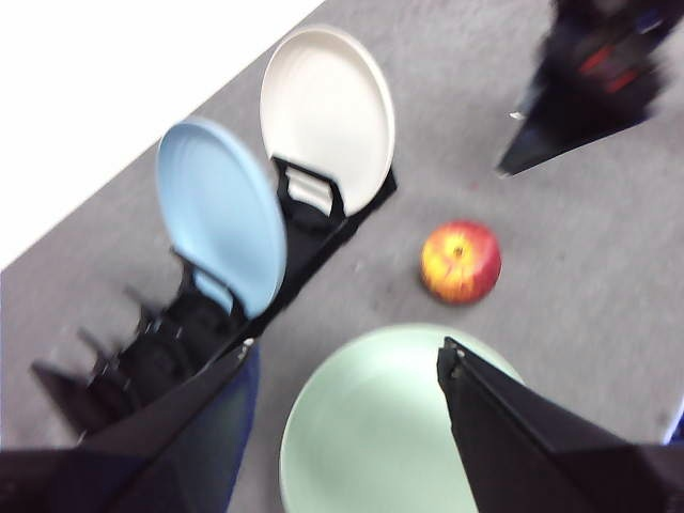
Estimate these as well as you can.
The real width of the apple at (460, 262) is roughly 7.0 cm.
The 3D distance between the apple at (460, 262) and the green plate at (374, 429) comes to 16.0 cm.
